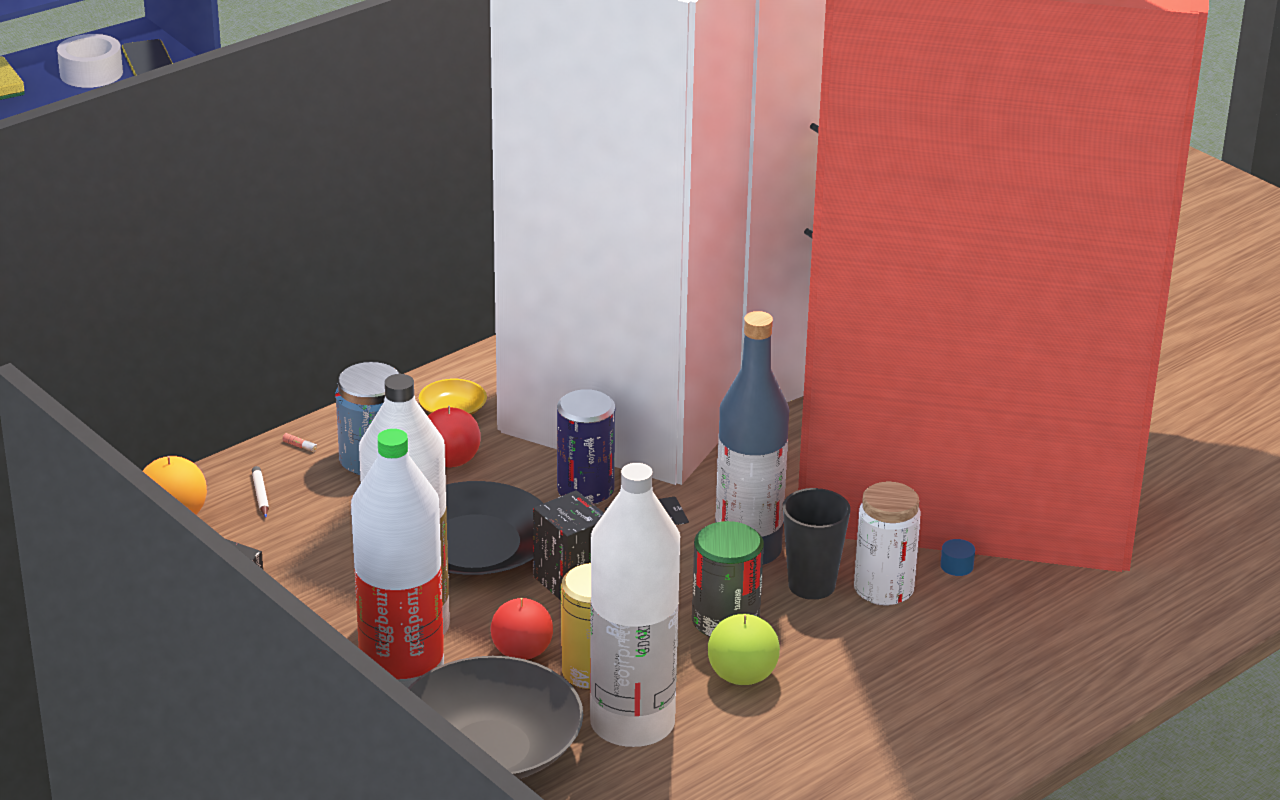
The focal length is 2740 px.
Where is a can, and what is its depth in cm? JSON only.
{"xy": [586, 445], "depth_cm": 310.0}
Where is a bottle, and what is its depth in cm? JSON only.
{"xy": [634, 615], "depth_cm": 270.4}
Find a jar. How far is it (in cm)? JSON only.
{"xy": [887, 543], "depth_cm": 294.8}
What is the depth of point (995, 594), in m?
3.021
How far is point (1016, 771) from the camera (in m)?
2.774
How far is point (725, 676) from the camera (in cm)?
285.8
